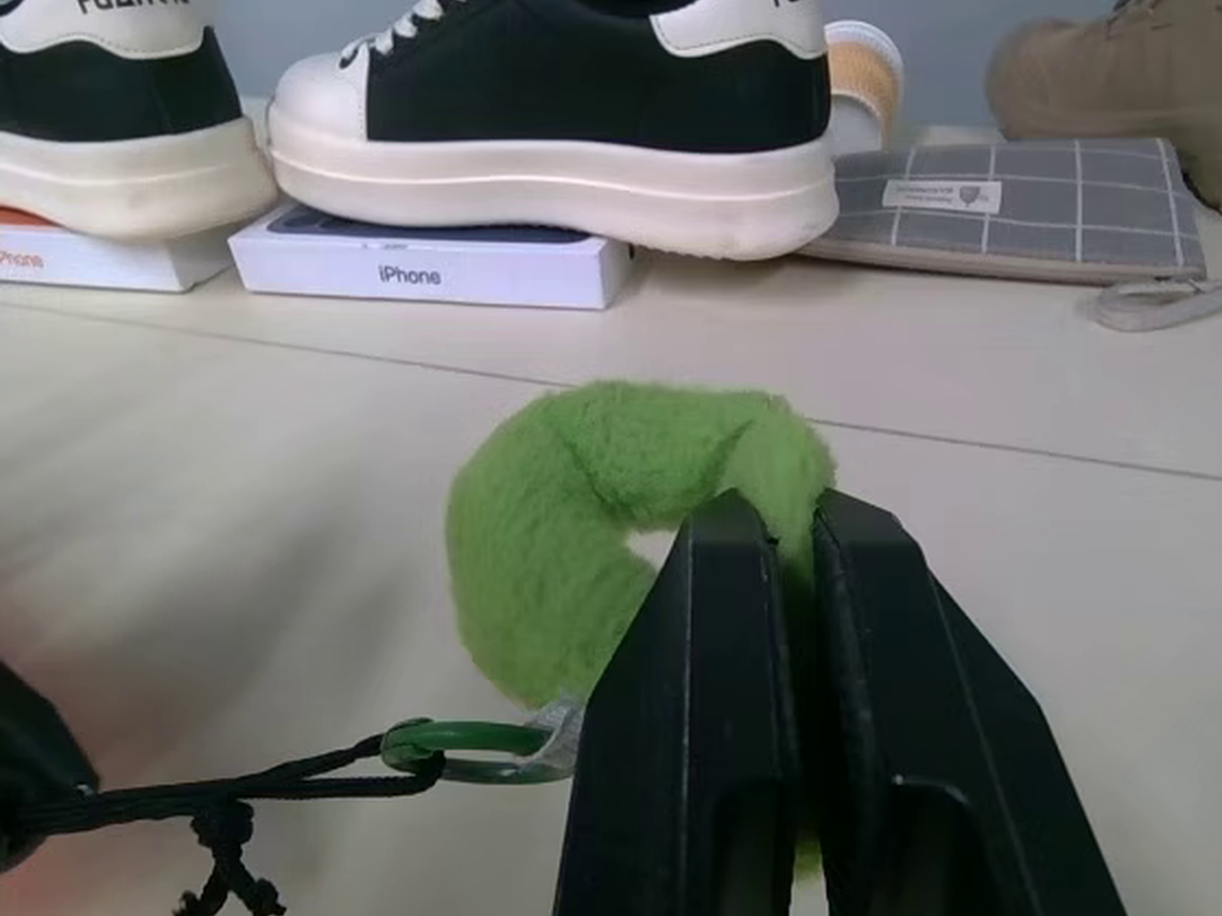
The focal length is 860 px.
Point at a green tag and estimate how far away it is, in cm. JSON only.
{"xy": [591, 514], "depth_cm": 10.2}
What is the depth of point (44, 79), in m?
0.350
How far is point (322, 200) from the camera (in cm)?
38.0
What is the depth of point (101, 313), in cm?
38.4
